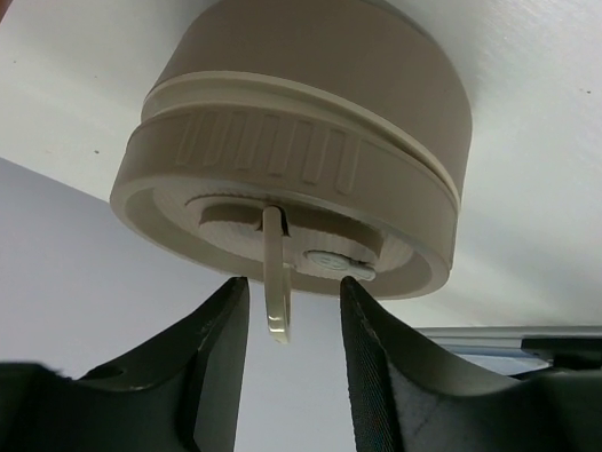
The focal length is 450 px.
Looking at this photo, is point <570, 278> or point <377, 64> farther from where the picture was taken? point <570, 278>
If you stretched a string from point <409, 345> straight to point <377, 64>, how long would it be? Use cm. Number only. 7.3
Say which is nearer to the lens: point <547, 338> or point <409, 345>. point <409, 345>
